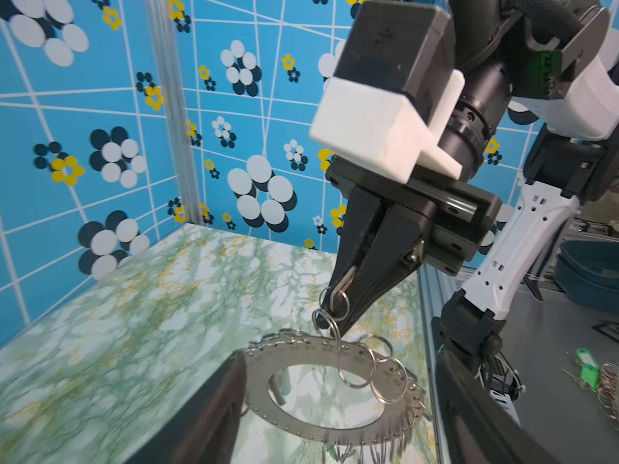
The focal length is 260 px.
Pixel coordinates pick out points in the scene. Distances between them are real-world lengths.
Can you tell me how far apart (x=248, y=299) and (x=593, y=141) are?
0.623 meters

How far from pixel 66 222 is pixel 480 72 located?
28.92 inches

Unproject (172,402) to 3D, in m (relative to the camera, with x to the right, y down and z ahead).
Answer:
(-0.198, 0.233, 0.426)

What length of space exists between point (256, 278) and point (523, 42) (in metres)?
0.611

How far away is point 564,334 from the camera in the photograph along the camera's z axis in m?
0.518

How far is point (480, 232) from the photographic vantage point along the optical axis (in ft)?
0.435

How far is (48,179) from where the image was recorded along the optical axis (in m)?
0.533

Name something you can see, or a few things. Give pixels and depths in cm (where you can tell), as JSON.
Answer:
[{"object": "grey disc", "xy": [313, 358]}, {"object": "green tag", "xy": [586, 362], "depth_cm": 45.7}]

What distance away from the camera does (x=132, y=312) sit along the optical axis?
563mm

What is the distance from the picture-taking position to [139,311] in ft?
1.856

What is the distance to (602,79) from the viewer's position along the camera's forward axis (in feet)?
0.642

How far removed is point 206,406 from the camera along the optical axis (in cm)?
7.5

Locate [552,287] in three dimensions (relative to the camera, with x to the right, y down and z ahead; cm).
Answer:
(65.2, 14.1, 63.4)

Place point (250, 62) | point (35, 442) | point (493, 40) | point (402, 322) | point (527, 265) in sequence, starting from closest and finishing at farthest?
1. point (493, 40)
2. point (527, 265)
3. point (35, 442)
4. point (402, 322)
5. point (250, 62)

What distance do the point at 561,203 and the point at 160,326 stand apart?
0.684 meters

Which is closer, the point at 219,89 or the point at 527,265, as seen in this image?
the point at 527,265

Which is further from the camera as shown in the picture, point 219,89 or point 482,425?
point 219,89

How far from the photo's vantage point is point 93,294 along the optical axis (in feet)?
1.965
